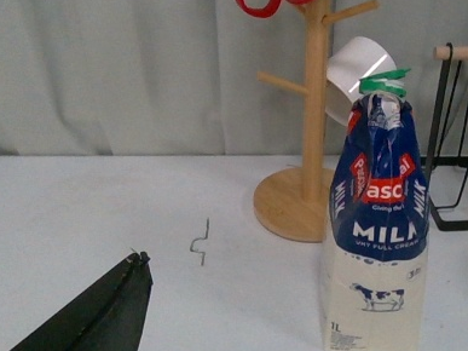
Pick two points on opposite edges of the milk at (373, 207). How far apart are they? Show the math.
Real size ≈ 7.3 cm
Endpoints: (327, 205), (429, 211)
Size in the image = √((429 - 327)² + (211 - 205)²) = 102 px
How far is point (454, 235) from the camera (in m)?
0.502
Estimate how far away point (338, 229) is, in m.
0.327
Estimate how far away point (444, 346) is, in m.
0.385
